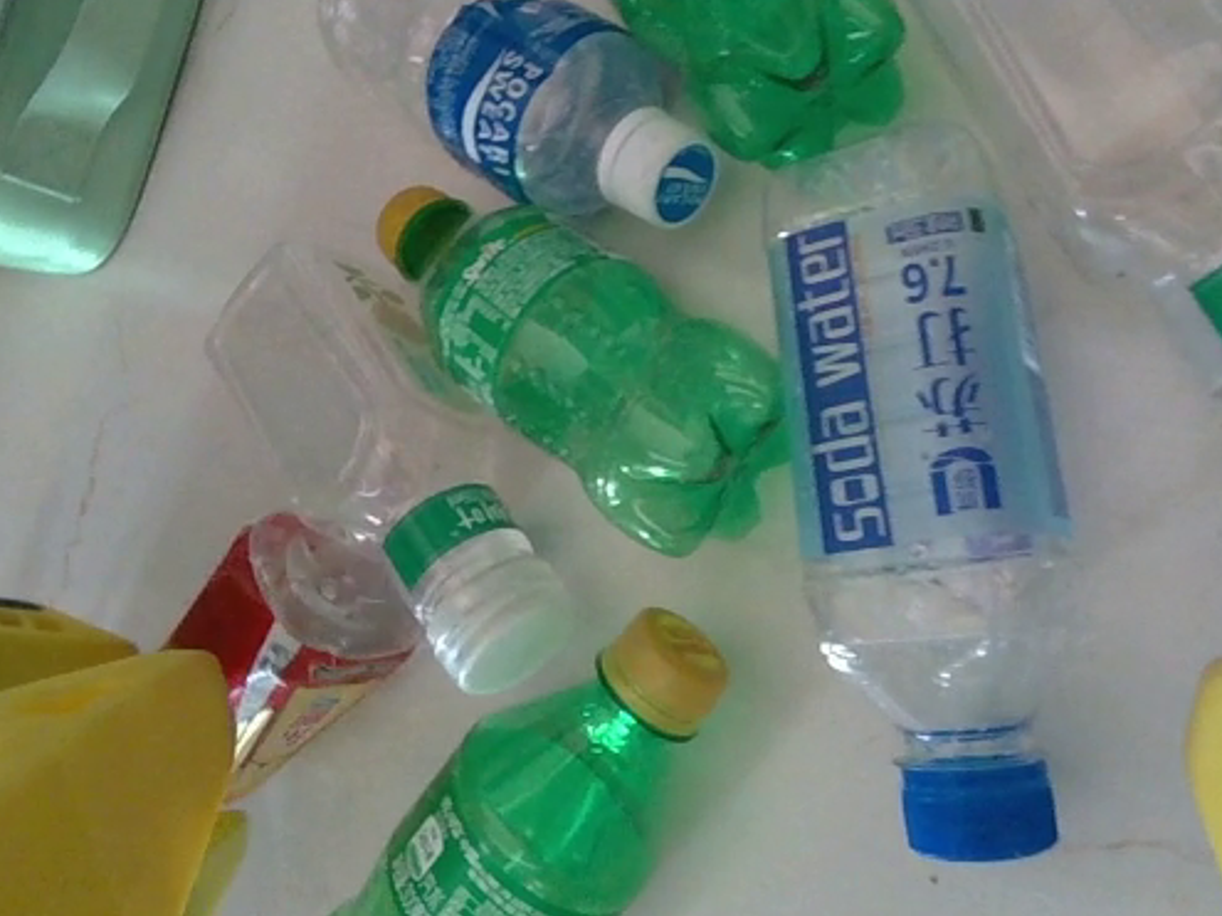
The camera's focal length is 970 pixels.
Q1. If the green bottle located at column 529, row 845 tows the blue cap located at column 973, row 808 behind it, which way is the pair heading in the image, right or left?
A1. left

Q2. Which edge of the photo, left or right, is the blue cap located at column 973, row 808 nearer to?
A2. right

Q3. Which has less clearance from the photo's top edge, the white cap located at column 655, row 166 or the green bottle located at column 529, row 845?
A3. the white cap

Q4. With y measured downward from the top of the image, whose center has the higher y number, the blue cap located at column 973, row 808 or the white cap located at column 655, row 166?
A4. the blue cap

